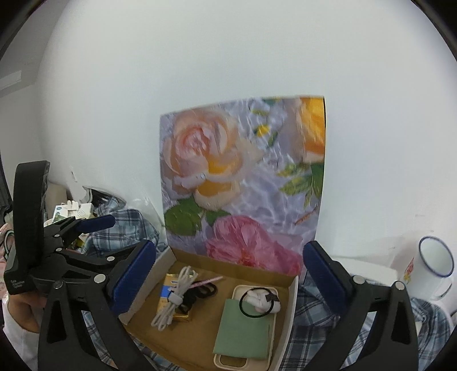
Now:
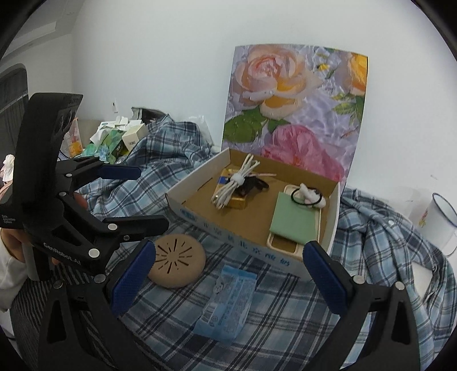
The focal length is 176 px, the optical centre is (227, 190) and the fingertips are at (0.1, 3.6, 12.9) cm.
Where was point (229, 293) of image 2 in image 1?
out of view
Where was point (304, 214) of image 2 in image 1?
[255, 325]
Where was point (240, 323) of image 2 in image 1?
out of view
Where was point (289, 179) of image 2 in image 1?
[240, 275]
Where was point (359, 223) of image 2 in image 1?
[323, 318]
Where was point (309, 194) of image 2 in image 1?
[259, 303]
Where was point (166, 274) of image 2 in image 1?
out of view
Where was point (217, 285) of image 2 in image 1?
out of view
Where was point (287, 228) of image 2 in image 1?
[234, 346]
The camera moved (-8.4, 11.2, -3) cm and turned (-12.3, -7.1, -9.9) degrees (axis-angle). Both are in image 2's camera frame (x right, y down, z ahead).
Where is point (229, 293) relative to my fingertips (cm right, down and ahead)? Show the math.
Same point in image 1: out of view, so can't triangulate
Depth ≈ 15.2 cm
Right of the camera ≈ 0.1 cm
Down from the camera ≈ 10.2 cm
From the fingertips = (right, down, depth) − fingertips = (0.1, 10.2, 15.2) − (0.1, 3.6, 12.9) = (0.0, 6.6, 2.3) cm
Between the fingers? no
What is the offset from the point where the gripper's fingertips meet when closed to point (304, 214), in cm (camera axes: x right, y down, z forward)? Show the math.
Same point in image 1: (255, 325)
Lens distortion: too large to triangulate
Depth ≈ 25.3 cm
Right of the camera ≈ 11.9 cm
Down from the camera ≈ 3.7 cm
From the fingertips = (right, down, depth) − fingertips = (11.9, 3.7, 25.3) − (0.1, 3.6, 12.9) = (11.8, 0.1, 12.4) cm
Between the fingers? no
